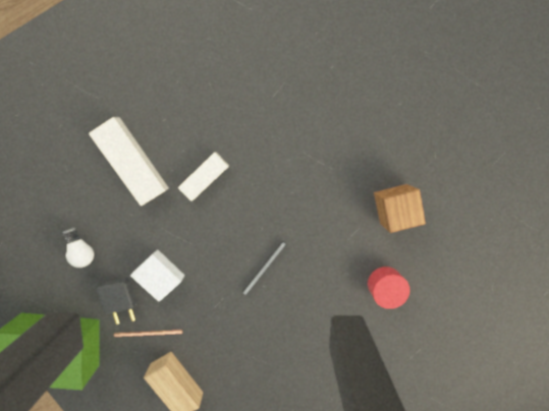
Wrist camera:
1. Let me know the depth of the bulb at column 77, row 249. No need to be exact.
That's 404 millimeters.
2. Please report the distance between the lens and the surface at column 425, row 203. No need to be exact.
421 millimeters from the camera.
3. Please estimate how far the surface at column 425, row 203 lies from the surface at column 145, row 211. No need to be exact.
Close to 318 millimeters.
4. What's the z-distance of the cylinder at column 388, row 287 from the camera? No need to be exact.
Depth: 415 millimeters.
